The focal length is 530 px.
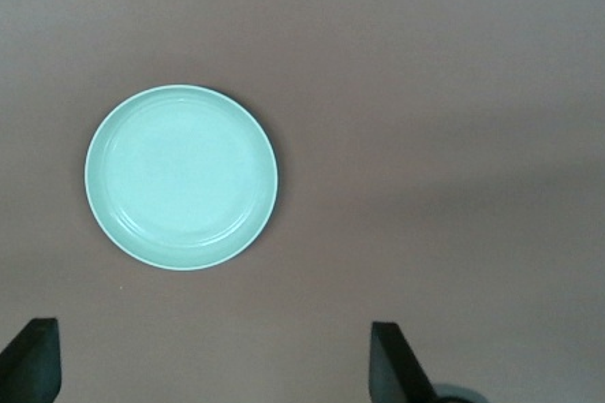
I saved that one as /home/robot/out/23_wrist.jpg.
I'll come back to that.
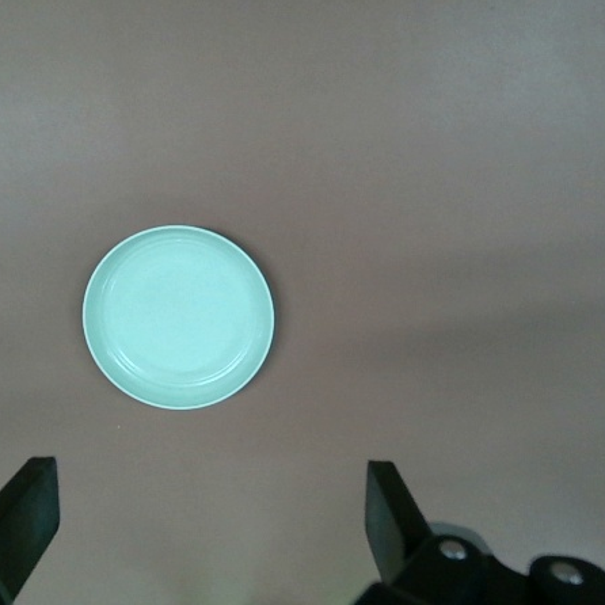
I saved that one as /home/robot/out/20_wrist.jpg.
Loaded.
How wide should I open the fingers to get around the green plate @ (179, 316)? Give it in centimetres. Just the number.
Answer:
20.1
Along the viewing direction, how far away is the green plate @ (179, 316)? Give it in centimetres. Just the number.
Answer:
56.6
